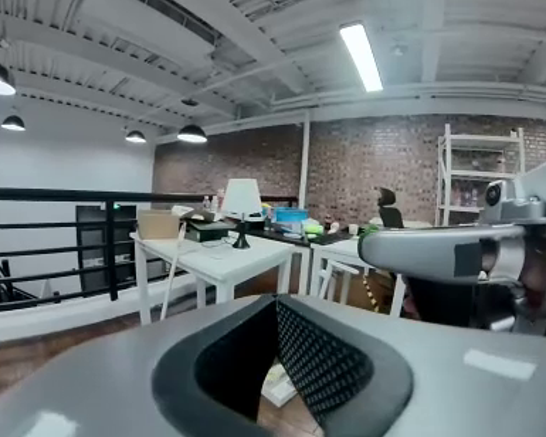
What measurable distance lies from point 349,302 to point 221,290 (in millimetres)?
1698

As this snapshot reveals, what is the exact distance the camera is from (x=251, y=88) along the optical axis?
3096 mm

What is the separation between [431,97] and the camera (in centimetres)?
251.1

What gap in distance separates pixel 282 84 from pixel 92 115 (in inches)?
206.76

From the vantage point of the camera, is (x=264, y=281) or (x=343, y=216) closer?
(x=264, y=281)

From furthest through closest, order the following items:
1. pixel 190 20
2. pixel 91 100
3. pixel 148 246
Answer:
pixel 91 100 > pixel 190 20 > pixel 148 246

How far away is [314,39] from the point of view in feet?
6.838

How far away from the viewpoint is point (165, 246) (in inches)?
40.38

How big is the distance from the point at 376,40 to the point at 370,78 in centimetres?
57.7

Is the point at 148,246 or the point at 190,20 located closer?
the point at 148,246

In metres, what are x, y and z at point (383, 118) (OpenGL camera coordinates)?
(1.775, 1.548, -2.959)

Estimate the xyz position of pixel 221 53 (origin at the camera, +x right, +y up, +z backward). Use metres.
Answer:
(-0.718, 2.297, -2.429)

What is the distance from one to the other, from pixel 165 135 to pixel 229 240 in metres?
6.197

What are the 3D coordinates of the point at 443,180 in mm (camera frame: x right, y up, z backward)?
(2467, 477, -2610)

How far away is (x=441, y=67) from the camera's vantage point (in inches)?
83.44

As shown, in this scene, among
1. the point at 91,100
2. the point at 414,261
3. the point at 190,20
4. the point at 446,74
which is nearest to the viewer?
the point at 414,261

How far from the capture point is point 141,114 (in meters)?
4.253

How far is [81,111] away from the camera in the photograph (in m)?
4.071

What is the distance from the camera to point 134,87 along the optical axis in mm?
3368

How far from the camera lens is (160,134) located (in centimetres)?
594.8

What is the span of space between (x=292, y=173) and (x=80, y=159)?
18.149 feet

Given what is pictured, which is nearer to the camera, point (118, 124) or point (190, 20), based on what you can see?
point (190, 20)

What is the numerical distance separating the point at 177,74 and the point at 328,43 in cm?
255.5
